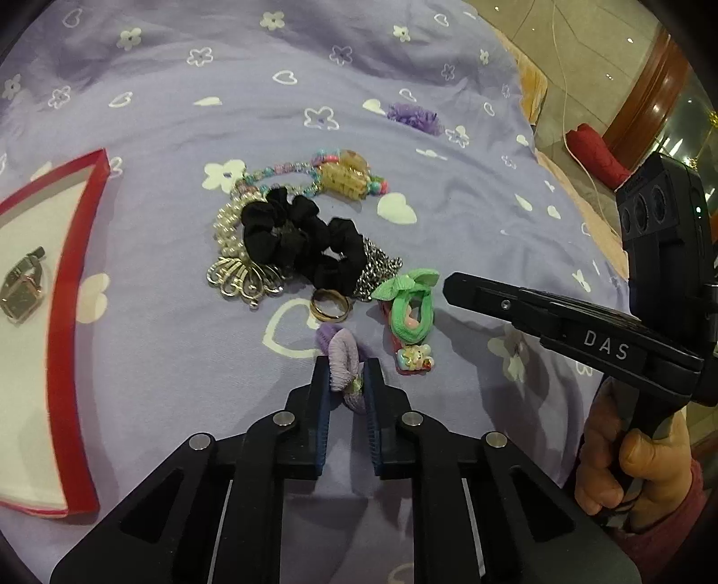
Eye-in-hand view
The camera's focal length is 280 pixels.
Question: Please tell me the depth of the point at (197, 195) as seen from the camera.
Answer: roughly 183 mm

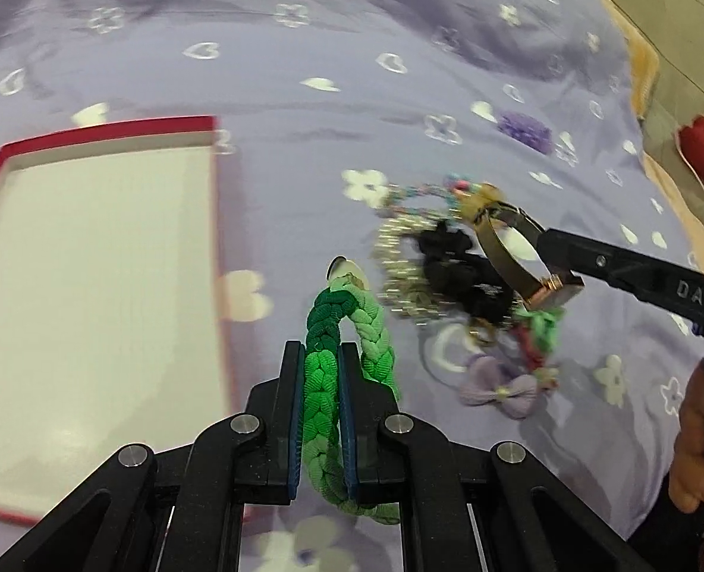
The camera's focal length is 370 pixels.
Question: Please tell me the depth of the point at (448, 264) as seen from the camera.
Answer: roughly 229 mm

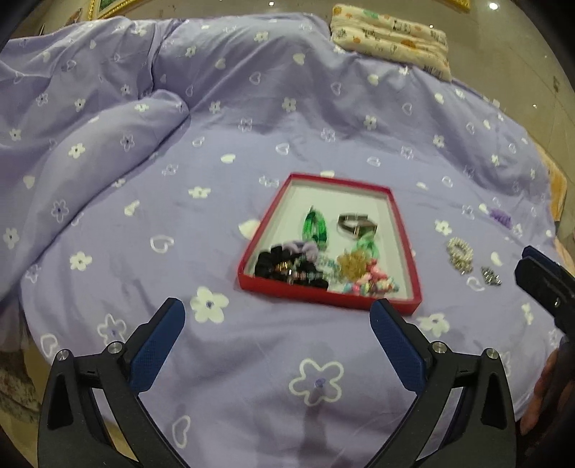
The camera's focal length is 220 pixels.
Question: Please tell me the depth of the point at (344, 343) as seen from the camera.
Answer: roughly 170 mm

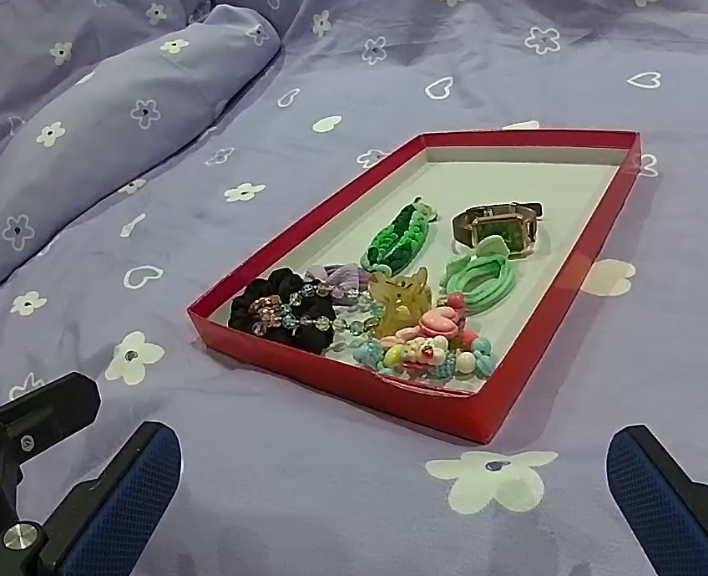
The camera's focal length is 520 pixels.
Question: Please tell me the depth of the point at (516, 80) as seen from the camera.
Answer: roughly 513 mm

